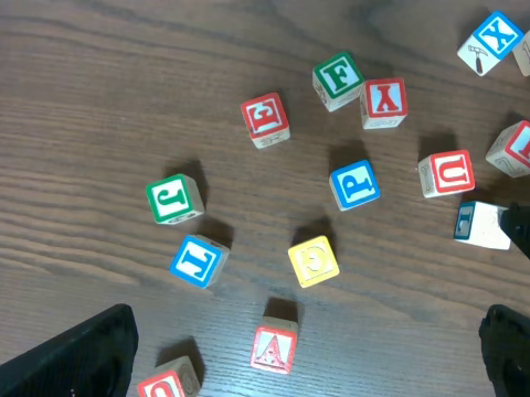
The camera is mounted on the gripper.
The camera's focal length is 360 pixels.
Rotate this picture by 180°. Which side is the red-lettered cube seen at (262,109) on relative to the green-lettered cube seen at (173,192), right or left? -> left
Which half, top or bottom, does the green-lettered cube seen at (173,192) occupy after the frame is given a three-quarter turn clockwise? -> bottom
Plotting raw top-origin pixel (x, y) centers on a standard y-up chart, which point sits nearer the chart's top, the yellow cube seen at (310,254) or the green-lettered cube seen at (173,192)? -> the yellow cube
